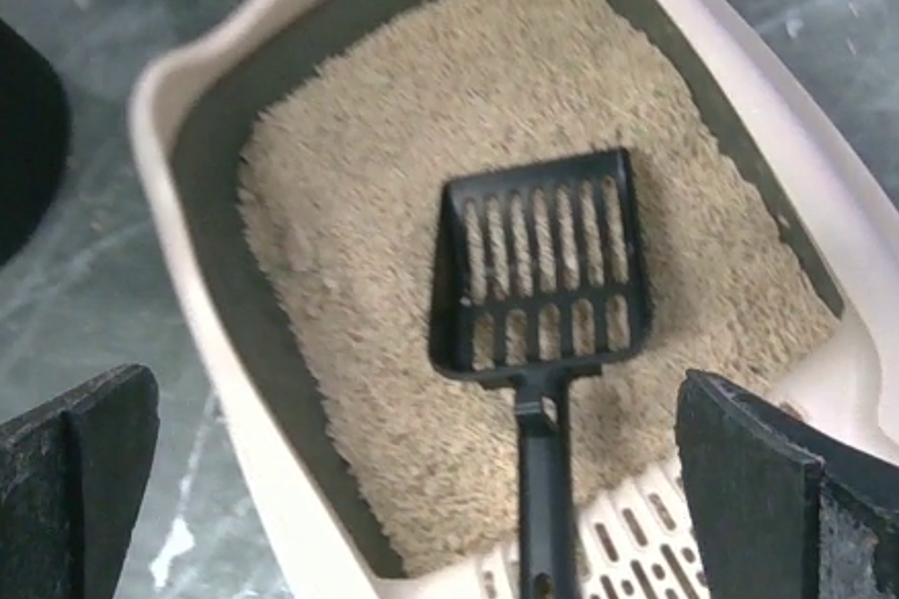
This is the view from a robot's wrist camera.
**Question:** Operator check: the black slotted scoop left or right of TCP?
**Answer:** right

